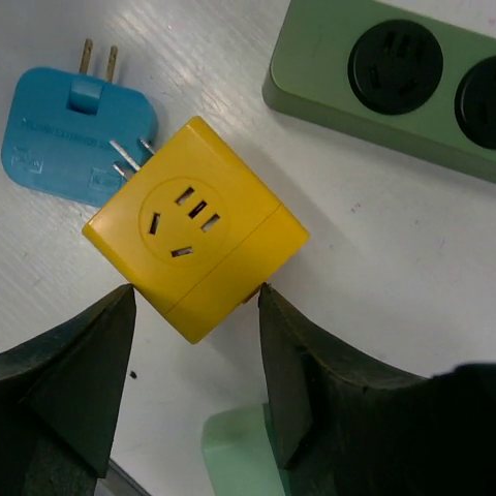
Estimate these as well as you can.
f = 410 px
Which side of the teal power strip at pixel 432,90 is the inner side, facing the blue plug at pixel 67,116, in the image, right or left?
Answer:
Left
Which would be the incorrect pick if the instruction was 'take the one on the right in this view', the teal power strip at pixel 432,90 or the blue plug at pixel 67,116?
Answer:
The blue plug
